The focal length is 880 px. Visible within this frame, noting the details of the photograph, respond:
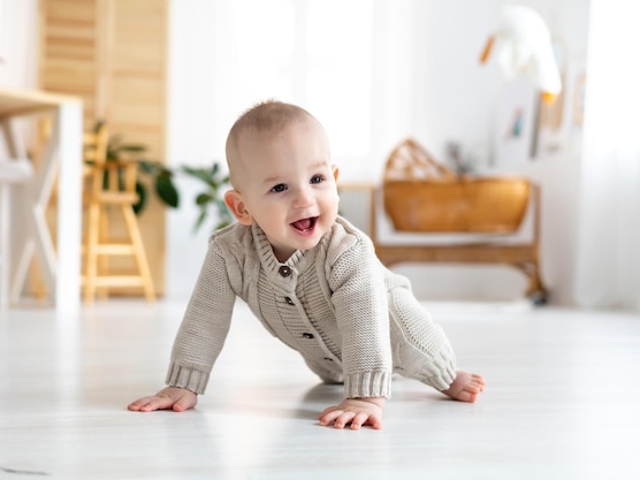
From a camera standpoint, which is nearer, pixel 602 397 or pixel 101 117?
pixel 602 397

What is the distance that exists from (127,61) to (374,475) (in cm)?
471

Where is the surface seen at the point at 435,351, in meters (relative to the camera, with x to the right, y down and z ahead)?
(0.19, 0.18, 1.43)

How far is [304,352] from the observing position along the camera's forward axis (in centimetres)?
149

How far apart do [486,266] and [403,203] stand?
1.27 meters

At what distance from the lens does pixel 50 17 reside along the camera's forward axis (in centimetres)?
518

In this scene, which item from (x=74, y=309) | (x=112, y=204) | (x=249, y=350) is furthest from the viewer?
(x=112, y=204)

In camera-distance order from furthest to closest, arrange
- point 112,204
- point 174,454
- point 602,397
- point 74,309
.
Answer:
1. point 112,204
2. point 74,309
3. point 602,397
4. point 174,454

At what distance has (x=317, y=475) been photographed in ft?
2.99

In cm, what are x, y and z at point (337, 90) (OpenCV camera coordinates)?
(11, -94, 554)

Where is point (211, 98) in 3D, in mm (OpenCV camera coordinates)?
(-670, -872, 5433)

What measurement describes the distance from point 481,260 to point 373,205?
2.10ft

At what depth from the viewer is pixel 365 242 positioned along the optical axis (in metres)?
1.34

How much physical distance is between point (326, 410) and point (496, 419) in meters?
0.25

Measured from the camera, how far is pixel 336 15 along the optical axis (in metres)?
5.54

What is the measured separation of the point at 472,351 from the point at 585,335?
0.67 meters

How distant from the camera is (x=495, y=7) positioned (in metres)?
5.61

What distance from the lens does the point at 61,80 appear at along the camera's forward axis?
521 cm

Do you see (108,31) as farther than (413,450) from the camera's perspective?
Yes

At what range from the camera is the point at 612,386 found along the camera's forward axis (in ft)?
5.43

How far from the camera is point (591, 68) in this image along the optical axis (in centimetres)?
431

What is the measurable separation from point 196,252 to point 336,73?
1.42 meters

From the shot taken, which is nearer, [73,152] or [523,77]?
[73,152]
